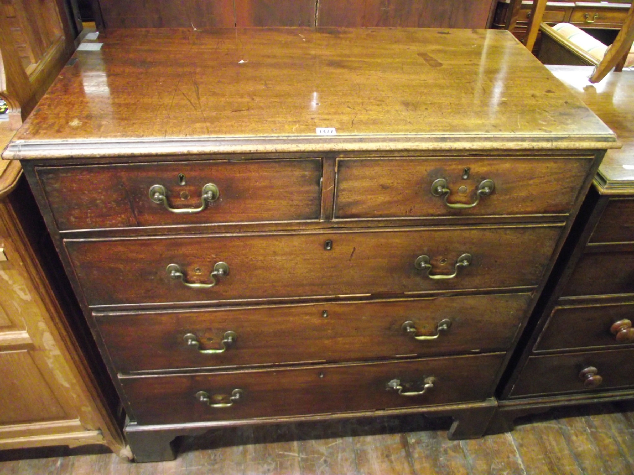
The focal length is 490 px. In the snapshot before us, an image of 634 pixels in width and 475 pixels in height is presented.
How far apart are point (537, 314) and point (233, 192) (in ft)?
2.72

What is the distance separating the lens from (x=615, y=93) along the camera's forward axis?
4.03 ft

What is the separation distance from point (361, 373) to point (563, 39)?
3.91ft

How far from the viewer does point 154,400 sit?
1221mm

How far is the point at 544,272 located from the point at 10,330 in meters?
1.19

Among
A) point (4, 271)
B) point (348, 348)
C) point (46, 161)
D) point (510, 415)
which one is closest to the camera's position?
point (46, 161)

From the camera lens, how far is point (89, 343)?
3.96ft

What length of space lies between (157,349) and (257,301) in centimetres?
27

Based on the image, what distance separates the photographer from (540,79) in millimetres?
1047

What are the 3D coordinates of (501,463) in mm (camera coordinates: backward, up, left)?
(-1425, -665, -543)

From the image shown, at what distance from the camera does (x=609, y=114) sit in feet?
3.75

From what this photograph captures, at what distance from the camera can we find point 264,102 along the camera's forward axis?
914 millimetres

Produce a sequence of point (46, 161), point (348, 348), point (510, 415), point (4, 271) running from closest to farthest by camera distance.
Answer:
point (46, 161)
point (4, 271)
point (348, 348)
point (510, 415)

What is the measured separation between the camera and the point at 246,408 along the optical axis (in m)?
1.28

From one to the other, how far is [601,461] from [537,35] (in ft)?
6.00

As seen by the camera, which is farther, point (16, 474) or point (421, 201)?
point (16, 474)

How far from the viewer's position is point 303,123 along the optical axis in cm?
86

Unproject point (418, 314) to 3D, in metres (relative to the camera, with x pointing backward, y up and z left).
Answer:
(-1.13, -0.18, -0.24)

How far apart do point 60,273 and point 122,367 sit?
257 mm

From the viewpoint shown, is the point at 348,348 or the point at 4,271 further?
the point at 348,348

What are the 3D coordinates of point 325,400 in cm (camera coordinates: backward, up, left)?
(-130, -44, -2)

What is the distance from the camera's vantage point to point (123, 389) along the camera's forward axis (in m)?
1.18

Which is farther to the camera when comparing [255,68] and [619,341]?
[619,341]
